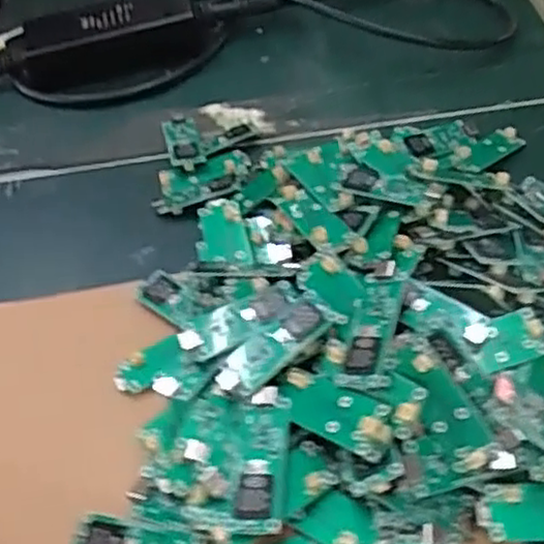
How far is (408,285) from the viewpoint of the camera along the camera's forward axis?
0.29 m

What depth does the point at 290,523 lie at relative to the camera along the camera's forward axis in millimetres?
278

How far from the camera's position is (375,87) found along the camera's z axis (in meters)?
0.44

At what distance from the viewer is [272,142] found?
425mm

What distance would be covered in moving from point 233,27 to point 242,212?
0.19 m

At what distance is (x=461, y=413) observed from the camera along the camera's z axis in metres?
0.26

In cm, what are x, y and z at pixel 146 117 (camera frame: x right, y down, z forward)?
(-7.8, -9.7, 45.1)

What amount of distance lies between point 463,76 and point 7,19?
0.35m

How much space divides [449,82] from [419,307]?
0.22 meters

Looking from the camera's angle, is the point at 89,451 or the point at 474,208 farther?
the point at 89,451

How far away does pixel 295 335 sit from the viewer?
0.961 ft

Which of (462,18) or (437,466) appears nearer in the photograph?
(437,466)

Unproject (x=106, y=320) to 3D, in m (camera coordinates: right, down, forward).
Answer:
(-0.083, 0.023, 0.378)

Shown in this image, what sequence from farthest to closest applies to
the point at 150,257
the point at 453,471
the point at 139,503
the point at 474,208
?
the point at 150,257 > the point at 474,208 > the point at 139,503 > the point at 453,471

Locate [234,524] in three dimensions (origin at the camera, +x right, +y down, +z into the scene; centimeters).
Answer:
(-1.2, 8.7, 26.6)

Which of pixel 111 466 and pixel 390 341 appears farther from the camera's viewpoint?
pixel 111 466

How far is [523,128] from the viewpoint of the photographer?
0.41m

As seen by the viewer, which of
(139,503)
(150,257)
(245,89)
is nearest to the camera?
(139,503)

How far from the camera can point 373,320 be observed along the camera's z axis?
281 mm

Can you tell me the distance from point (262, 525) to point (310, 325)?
7.5 centimetres

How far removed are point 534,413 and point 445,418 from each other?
0.103 feet

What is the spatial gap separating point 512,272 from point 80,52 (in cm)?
32.1

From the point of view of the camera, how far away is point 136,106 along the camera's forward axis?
1.505 feet
